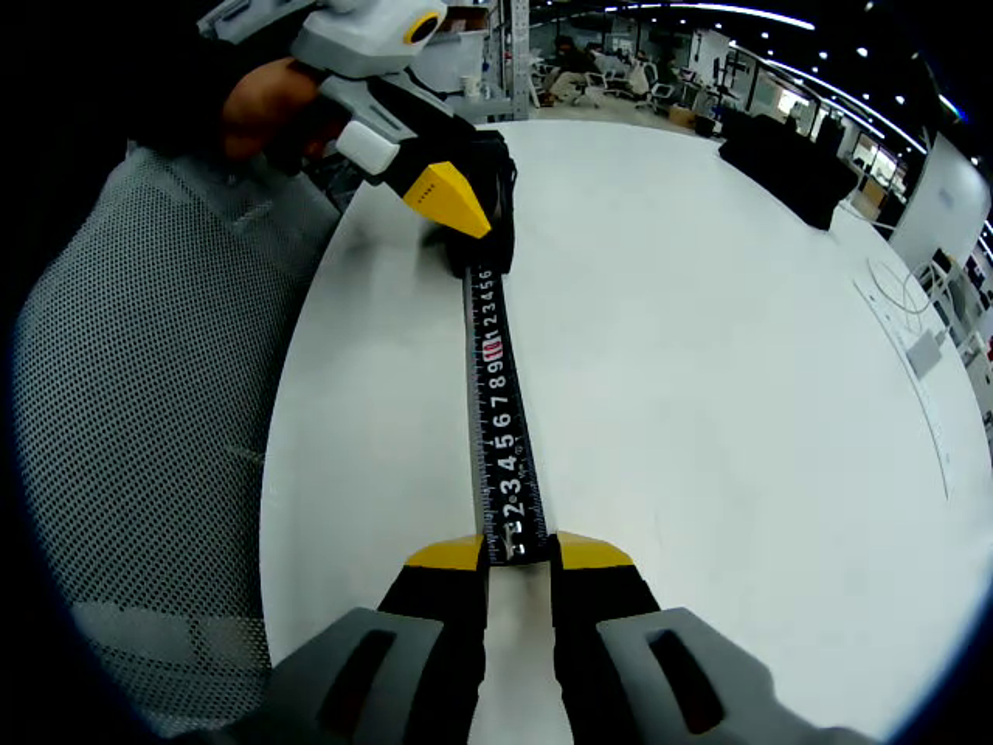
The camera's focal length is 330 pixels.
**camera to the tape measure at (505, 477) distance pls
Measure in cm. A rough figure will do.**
The distance between the lens and the tape measure at (505, 477) is 13 centimeters.

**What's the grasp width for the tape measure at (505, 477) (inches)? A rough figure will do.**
To grasp the tape measure at (505, 477), the gripper must open about 1 inch.

